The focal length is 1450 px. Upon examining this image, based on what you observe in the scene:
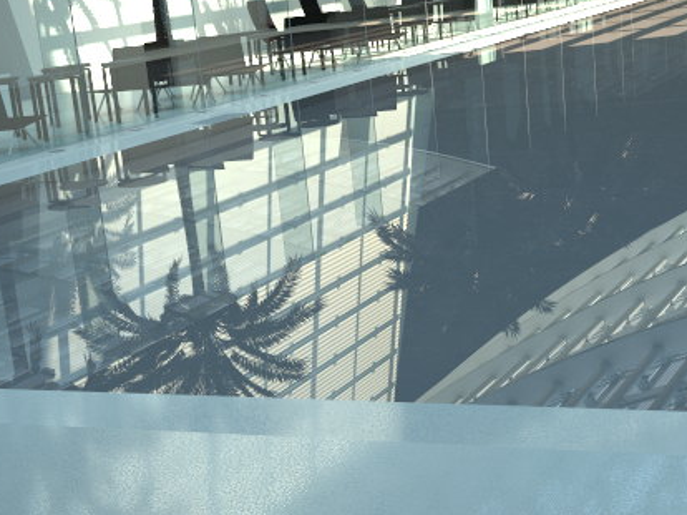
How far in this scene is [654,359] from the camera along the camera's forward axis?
5.96 metres

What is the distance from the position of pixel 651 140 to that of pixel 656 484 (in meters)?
8.30

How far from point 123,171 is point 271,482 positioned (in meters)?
9.84

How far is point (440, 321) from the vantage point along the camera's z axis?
6.97 m

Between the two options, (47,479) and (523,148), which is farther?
(523,148)

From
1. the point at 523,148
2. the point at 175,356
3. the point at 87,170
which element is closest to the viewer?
the point at 175,356

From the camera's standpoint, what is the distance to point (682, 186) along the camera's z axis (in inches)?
393

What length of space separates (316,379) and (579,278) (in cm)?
198

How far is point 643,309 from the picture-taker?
6794 millimetres

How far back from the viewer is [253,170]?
13.3 m

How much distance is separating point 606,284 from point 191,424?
263cm

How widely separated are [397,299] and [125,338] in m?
1.41

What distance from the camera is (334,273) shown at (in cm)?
837

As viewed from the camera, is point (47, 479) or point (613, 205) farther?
point (613, 205)

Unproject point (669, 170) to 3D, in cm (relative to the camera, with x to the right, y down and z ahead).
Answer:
(235, -61, 1075)

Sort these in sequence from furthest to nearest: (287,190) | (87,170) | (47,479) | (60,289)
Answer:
(87,170) → (287,190) → (60,289) → (47,479)

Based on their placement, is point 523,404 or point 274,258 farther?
point 274,258

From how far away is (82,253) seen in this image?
993 centimetres

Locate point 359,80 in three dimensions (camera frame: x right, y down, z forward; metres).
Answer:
(0.22, -2.64, 22.48)

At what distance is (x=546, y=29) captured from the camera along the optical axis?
30511mm

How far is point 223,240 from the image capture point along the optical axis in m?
9.86

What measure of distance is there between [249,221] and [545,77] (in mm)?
9793

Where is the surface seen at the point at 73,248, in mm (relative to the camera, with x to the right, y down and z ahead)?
(-1899, -61, 10176)
